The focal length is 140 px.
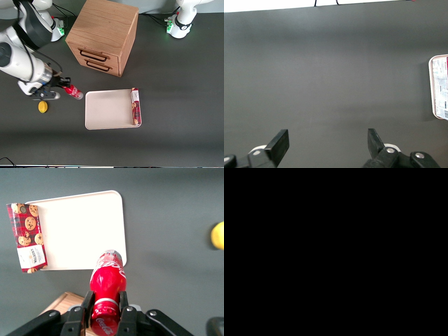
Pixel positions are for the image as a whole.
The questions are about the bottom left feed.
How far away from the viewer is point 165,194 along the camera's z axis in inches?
16.18

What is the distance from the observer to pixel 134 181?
41.6 cm

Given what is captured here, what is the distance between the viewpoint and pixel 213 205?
0.40 m

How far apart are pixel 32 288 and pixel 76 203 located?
1.310 ft

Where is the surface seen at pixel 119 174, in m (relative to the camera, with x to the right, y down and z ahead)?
(0.017, -0.241, 0.418)

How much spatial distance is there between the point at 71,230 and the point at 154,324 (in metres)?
0.44

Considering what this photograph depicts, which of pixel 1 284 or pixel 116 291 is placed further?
pixel 1 284

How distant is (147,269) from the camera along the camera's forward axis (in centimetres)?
47.1

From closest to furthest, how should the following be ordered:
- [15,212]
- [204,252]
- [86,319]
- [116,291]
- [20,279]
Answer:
1. [86,319]
2. [116,291]
3. [15,212]
4. [204,252]
5. [20,279]

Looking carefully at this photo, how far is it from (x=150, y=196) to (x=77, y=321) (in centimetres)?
41.8

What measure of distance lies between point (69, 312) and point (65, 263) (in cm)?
43.1

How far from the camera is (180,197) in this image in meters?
0.41

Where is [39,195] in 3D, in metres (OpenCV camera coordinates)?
(-0.259, -0.198, 0.469)

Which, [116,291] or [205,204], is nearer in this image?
[116,291]

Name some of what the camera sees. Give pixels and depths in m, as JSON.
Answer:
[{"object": "coke bottle", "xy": [105, 289], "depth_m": 0.145}, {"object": "tray", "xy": [81, 227], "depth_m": 0.470}]

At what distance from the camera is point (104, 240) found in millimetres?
468

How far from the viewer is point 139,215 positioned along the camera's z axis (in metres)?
0.44

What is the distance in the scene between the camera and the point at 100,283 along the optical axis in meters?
0.15
